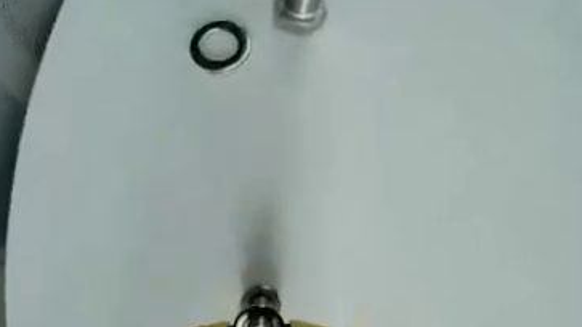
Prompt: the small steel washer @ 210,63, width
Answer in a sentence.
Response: The breadth of the small steel washer @ 210,63 is about 3.5 cm.

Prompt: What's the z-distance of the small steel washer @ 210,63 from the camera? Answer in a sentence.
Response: From where the picture was taken, the small steel washer @ 210,63 is about 18.7 cm away.

